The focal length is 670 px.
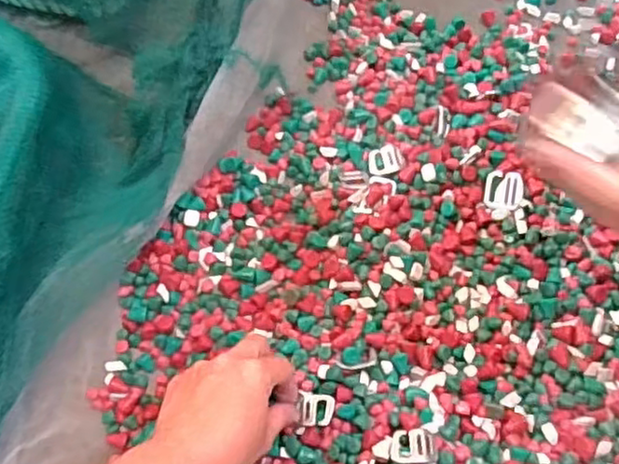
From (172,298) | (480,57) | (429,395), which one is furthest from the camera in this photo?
(480,57)

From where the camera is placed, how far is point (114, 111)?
680 mm

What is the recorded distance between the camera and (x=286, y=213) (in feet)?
2.03

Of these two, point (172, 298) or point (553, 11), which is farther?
point (553, 11)

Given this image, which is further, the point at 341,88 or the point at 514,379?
the point at 341,88

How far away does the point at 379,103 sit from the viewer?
65.0 cm

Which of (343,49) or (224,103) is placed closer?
(224,103)

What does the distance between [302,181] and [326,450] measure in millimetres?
249

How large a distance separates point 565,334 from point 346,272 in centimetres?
18.5

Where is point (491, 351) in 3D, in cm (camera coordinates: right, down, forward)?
(14.6, 9.6, 52.8)

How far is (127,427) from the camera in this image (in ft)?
1.80

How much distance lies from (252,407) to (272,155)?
0.27 metres

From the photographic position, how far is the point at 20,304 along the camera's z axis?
0.55 metres

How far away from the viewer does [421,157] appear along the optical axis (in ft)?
2.00

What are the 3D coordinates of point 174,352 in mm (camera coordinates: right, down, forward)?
(-115, 103, 573)

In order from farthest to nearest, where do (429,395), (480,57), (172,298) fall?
(480,57) → (172,298) → (429,395)

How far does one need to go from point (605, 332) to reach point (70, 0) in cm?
59.2

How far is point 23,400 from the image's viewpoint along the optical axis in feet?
1.72

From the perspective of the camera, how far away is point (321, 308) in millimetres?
562

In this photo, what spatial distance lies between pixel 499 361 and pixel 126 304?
1.051ft

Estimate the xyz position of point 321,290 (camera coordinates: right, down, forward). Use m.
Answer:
(0.010, 0.051, 0.578)

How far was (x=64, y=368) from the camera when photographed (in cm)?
55.1

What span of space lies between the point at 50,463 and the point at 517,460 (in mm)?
350
